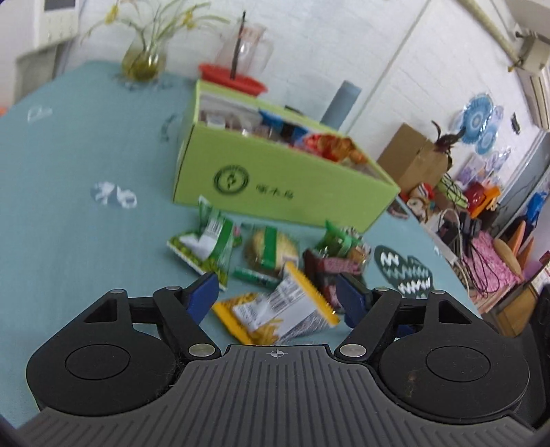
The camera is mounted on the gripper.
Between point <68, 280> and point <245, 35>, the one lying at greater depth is point <245, 35>.
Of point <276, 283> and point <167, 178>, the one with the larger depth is point <167, 178>.
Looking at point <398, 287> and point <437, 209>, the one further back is point <437, 209>.
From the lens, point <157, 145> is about 307 millimetres away.
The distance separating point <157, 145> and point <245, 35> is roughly 391 millimetres.
